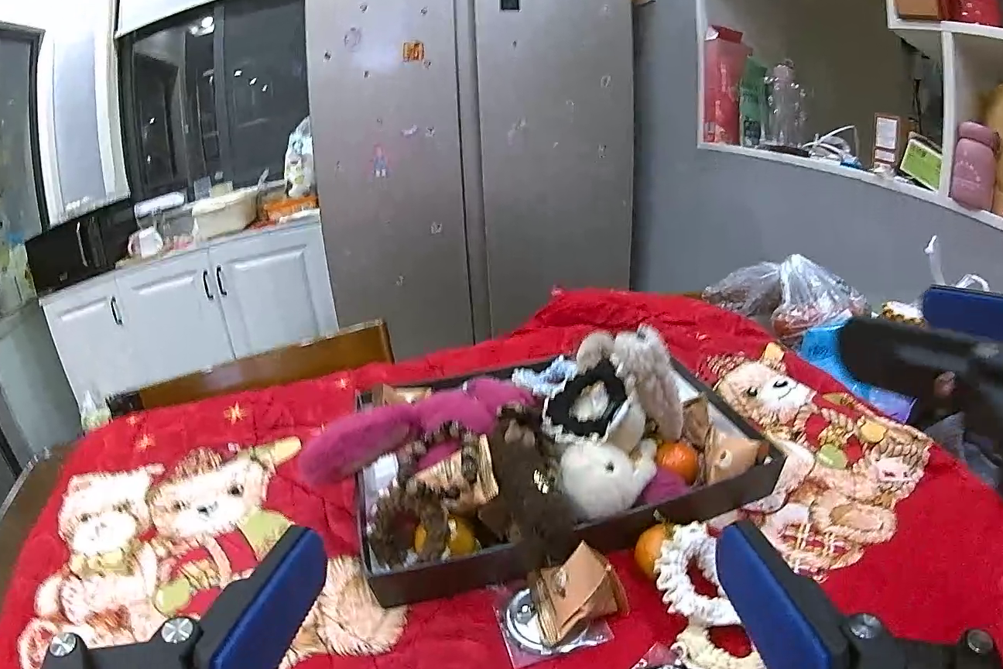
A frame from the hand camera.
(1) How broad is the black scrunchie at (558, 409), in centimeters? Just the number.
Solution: 5.2
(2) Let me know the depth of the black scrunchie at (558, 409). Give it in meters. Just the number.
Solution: 0.325
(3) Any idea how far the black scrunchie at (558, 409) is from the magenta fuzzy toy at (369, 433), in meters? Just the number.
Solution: 0.131
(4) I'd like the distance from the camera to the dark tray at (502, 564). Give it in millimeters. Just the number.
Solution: 276
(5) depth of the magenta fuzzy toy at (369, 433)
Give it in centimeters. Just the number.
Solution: 31.4
